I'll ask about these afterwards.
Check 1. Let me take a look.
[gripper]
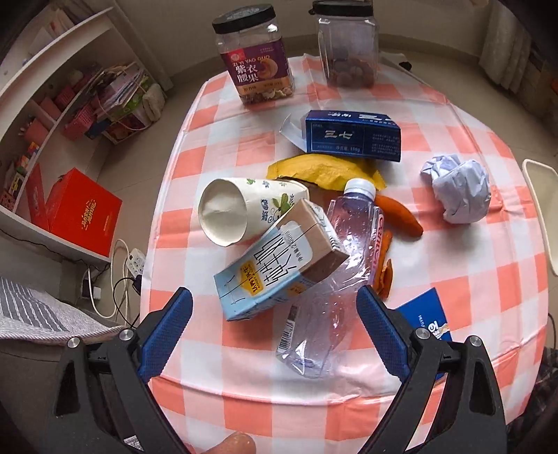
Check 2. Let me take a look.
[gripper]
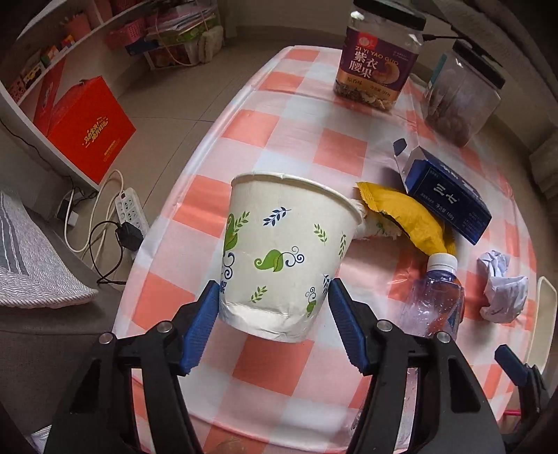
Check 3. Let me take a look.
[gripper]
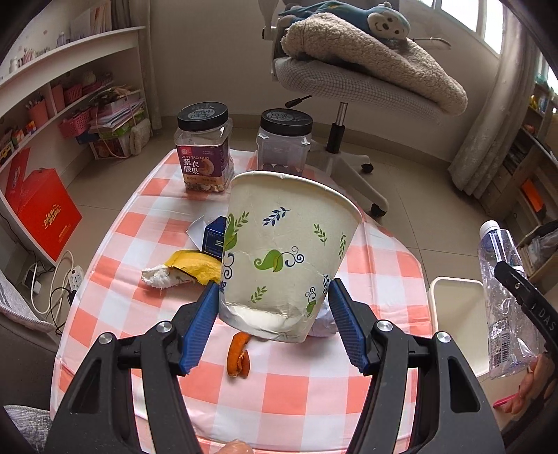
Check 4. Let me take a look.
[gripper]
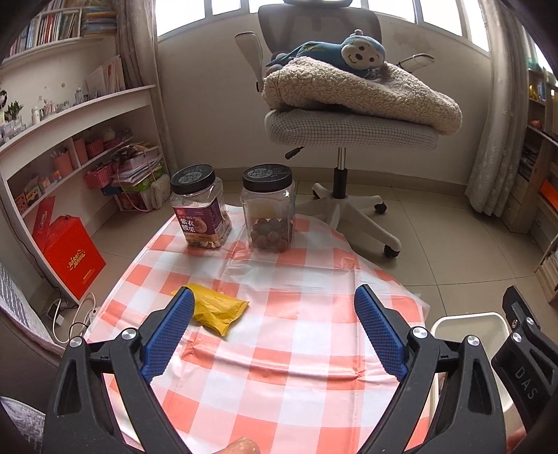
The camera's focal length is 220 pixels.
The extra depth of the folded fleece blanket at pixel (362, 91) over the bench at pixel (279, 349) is 77 millimeters.
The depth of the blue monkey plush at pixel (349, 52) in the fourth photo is 357 millimeters.
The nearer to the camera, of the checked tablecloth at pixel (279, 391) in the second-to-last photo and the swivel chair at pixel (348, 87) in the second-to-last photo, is the checked tablecloth.
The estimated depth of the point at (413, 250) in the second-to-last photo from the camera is 715 millimeters.
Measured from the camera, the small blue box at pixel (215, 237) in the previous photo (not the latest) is 300 millimeters away.
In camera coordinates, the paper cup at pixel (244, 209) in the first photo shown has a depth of 151 millimeters.
